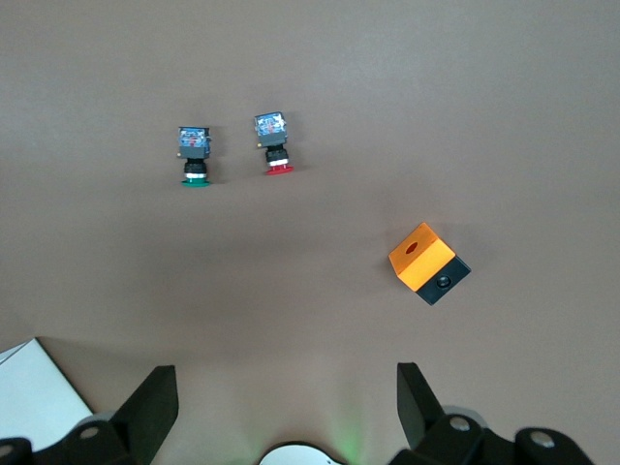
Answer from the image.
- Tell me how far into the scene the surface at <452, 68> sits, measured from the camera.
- 47.4 centimetres
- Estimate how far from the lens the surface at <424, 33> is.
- 46.3 centimetres
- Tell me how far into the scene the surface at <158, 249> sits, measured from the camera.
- 56.2 centimetres
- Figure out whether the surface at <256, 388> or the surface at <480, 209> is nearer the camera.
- The surface at <480, 209>
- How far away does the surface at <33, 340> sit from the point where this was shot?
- 61.1 centimetres
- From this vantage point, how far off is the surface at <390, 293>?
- 57.6 centimetres
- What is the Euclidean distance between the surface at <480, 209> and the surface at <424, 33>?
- 24.7 centimetres
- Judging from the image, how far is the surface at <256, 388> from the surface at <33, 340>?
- 37.5 centimetres
